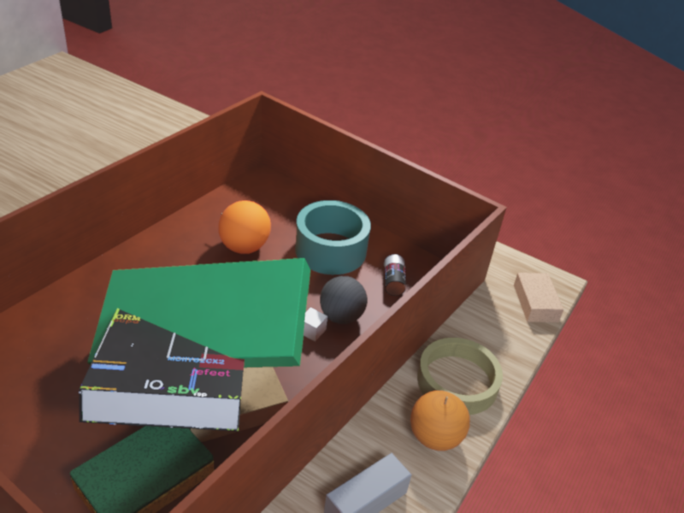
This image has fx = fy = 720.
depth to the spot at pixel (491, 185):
267 centimetres
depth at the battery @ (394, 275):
90 centimetres
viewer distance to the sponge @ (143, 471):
66 centimetres
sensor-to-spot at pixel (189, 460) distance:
67 centimetres
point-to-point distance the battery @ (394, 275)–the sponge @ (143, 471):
39 centimetres
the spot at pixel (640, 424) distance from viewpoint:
188 centimetres
